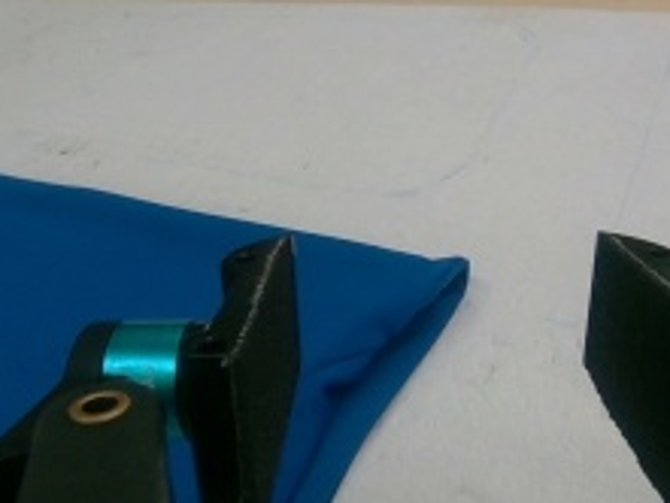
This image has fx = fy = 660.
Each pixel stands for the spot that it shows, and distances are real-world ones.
The direct distance between the spot at pixel (x=350, y=110) and the spot at pixel (x=495, y=107) works out to 8 cm.
The direct distance between the spot at pixel (x=580, y=310) and the spot at pixel (x=137, y=307) works out to 17 cm.
The direct distance between the spot at pixel (x=522, y=404) and the spot at pixel (x=10, y=419) works out to 17 cm.
Measured from the camera, the spot at pixel (x=522, y=404) is 20 cm away.
